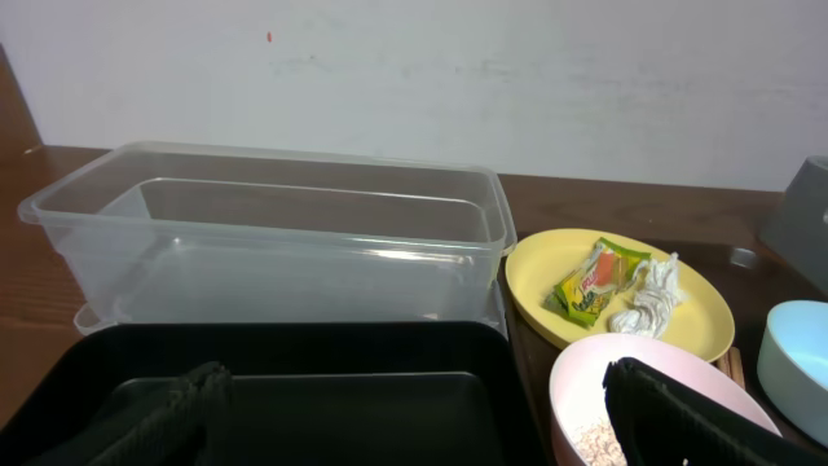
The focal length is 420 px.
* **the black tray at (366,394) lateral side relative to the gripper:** left
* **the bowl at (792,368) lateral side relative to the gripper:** right
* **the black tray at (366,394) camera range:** 28.1 cm
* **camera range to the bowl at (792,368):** 26.4 cm
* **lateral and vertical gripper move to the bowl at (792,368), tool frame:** 23.8 cm to the right, then 12.0 cm down
